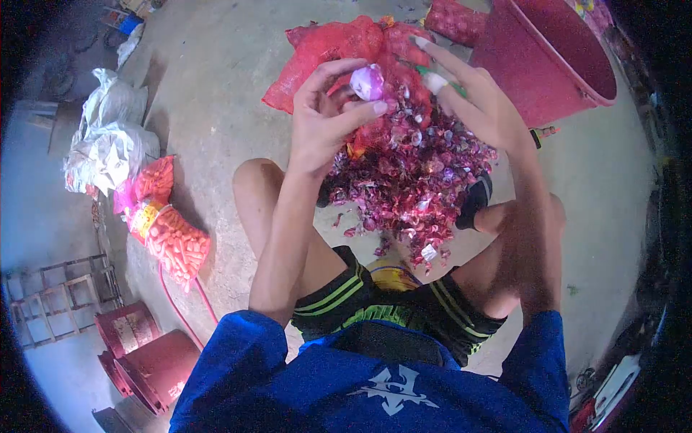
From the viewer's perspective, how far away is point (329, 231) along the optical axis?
849 mm

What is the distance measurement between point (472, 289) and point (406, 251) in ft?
1.488

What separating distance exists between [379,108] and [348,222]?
0.637 m

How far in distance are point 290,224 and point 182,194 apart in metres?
1.413

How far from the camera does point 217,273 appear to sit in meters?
0.980

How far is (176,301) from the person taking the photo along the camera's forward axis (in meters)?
1.110

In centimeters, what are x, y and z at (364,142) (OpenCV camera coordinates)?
(8.5, -23.5, 67.0)

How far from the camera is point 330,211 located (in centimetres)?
83.0

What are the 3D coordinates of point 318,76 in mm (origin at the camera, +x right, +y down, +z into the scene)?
(-21, -150, 205)

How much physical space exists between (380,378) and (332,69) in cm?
38.0

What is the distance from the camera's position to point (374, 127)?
0.629 metres

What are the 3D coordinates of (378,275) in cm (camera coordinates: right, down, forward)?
(11.6, 16.8, 61.9)

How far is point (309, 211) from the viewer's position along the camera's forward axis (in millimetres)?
288

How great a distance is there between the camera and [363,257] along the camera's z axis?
82.1cm

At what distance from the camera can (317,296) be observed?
37.9 centimetres

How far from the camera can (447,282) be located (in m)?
0.405
